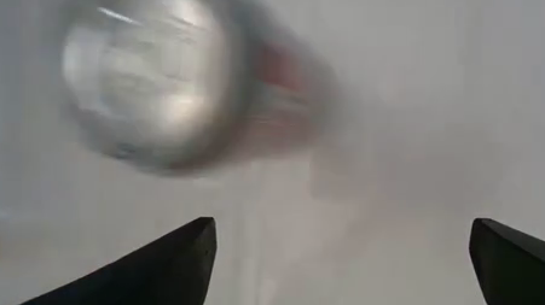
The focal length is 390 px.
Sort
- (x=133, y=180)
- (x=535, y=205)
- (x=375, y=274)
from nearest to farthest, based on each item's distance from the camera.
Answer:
(x=535, y=205), (x=375, y=274), (x=133, y=180)

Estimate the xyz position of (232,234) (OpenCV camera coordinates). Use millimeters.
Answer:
(-23, 49, 231)

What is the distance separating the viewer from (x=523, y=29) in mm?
180

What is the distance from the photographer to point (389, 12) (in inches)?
7.79

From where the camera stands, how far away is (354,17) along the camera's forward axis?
0.666 feet

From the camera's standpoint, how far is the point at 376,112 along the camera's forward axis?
0.665 feet

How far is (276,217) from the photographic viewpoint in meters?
0.22

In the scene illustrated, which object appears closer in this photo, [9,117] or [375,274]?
[375,274]

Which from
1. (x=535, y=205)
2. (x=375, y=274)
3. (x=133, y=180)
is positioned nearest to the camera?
(x=535, y=205)

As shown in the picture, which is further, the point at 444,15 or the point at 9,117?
the point at 9,117

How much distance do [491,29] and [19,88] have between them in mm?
286

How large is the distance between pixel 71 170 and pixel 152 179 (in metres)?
0.06

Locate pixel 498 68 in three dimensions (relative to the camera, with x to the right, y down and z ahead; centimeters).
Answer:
(10.9, -4.1, 18.4)

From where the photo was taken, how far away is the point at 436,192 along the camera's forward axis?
19.6 centimetres

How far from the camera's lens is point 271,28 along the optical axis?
0.22 m

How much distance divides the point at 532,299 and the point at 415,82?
0.456 ft

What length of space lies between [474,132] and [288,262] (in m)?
0.12

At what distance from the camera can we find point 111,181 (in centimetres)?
25.3

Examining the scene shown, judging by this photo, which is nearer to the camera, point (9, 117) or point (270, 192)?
point (270, 192)

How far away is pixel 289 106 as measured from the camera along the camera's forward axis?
0.22 metres

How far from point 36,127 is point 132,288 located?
0.24 meters

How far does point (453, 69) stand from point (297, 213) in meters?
0.11

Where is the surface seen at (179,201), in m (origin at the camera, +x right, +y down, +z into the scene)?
(-0.056, 0.030, 0.240)
